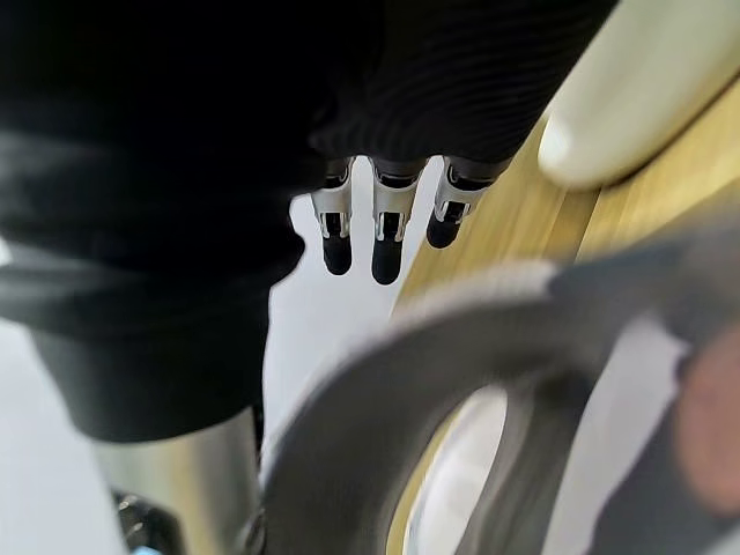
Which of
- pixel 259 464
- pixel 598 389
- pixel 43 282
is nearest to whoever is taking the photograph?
pixel 43 282

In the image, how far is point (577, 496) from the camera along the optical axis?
0.106 m

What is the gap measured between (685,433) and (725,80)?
0.145 metres

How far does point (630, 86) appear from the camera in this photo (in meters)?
0.143

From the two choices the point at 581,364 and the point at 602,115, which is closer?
the point at 581,364

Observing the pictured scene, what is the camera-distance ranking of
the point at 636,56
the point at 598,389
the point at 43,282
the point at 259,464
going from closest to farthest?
the point at 43,282, the point at 259,464, the point at 598,389, the point at 636,56

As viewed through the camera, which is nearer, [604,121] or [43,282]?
[43,282]

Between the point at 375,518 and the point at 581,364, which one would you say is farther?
the point at 375,518

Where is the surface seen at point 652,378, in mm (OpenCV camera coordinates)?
(82, 25, 97)

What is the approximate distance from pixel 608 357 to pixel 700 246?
1.61 inches

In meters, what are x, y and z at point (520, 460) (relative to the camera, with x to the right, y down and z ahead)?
(0.062, 0.065, 0.133)

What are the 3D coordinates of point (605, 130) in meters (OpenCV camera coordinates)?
(0.112, -0.073, 0.159)

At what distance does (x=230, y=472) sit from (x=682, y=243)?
0.129 metres

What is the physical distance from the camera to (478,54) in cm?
5.4

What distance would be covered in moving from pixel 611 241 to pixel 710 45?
79mm

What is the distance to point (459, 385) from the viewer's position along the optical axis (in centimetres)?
13.8

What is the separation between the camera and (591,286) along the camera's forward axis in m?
0.110

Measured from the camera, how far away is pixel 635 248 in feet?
0.354

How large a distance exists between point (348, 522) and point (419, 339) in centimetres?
8.5

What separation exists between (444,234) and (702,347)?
0.083 m

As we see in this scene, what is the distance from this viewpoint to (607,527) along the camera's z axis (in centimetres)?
9.3

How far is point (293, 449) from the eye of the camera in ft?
0.373

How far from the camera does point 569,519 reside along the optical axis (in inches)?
4.10
